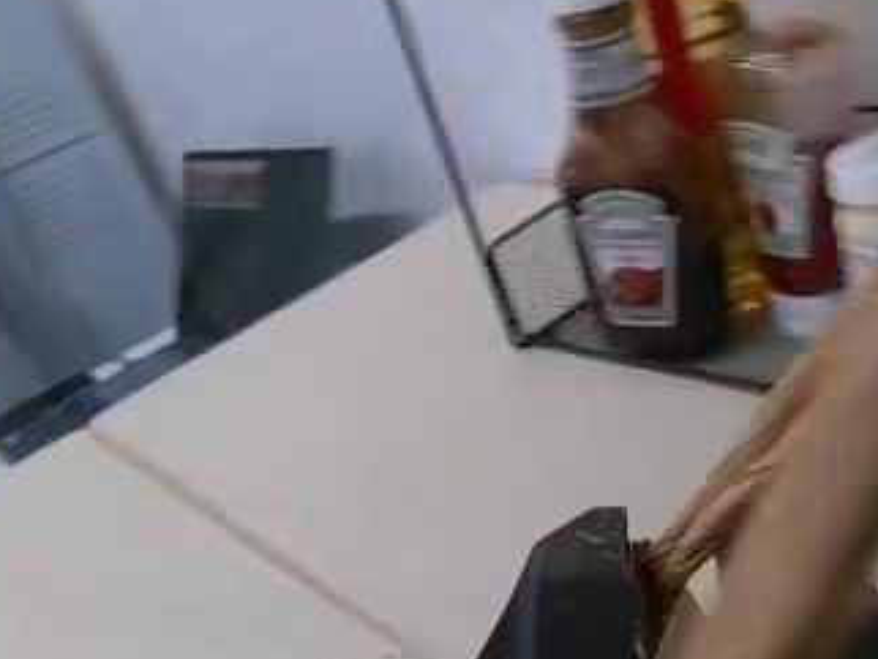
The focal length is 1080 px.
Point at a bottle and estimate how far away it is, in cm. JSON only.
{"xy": [633, 167], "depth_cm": 52.9}
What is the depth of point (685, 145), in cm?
52.8
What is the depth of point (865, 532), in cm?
7.1
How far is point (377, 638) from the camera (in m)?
0.450
